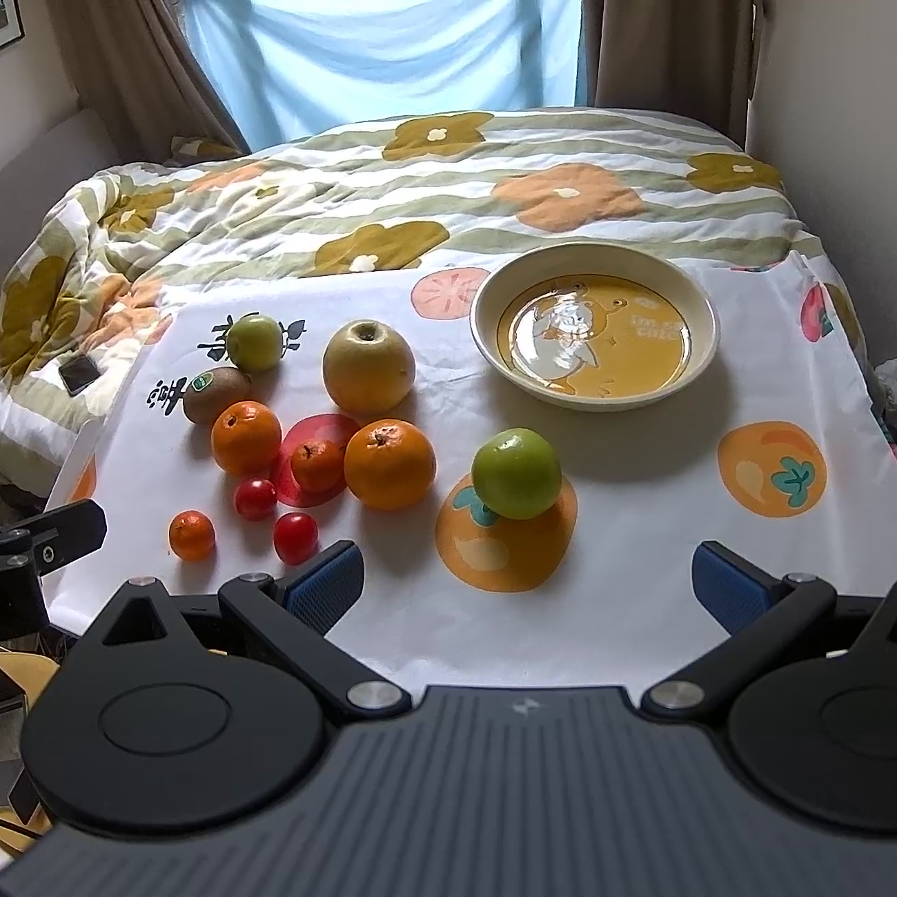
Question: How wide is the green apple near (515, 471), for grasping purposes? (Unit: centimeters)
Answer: 5.3 centimeters

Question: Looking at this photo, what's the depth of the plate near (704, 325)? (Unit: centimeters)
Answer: 39.1 centimeters

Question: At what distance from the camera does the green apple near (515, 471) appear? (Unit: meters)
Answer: 0.297 meters

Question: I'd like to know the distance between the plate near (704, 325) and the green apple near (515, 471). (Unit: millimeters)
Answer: 206 millimeters

